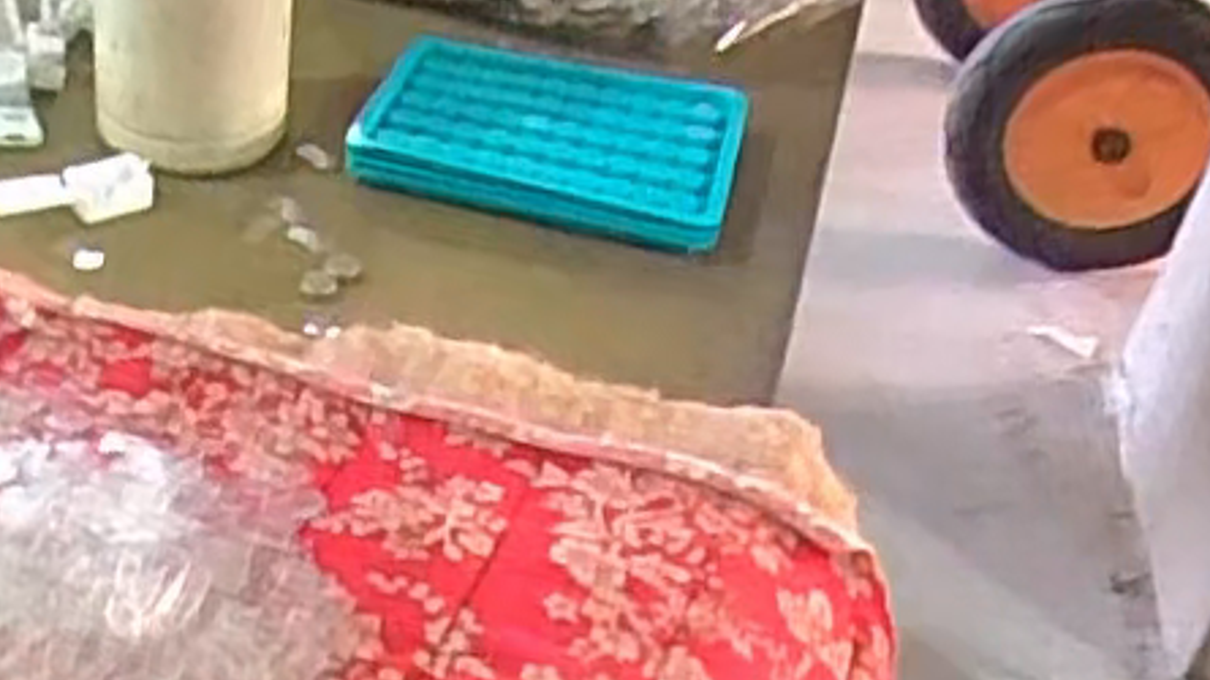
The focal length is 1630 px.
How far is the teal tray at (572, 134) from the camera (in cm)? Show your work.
Opposite edges: (356, 113), (734, 182)
Actual size: about 14.0 cm
Apparent size = sqrt((734 - 356)^2 + (182 - 113)^2) = 384 px
Distance from the camera = focal length * actual size / apparent size = 1630 * 14.0 / 384 = 59.4 cm
